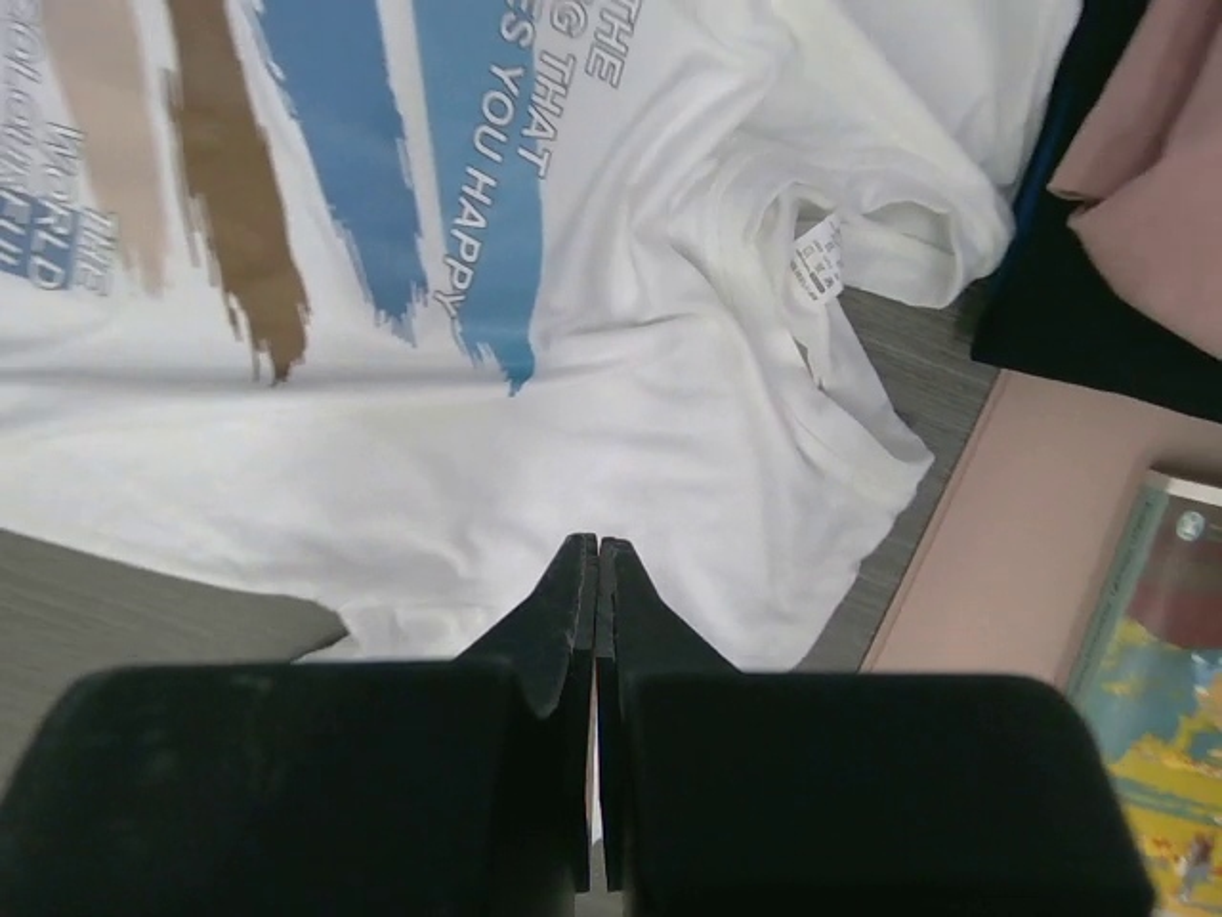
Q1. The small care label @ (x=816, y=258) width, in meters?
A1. The small care label @ (x=816, y=258): about 0.017m.

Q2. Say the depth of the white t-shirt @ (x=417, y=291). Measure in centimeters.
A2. 28.8cm.

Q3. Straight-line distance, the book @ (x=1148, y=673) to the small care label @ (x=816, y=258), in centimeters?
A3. That's roughly 20.6cm.

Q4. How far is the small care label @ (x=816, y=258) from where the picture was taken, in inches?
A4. Depth: 10.5in.

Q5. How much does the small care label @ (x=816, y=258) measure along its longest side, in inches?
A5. 1.1in end to end.

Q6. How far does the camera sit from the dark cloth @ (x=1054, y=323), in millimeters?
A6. The dark cloth @ (x=1054, y=323) sits about 256mm away.

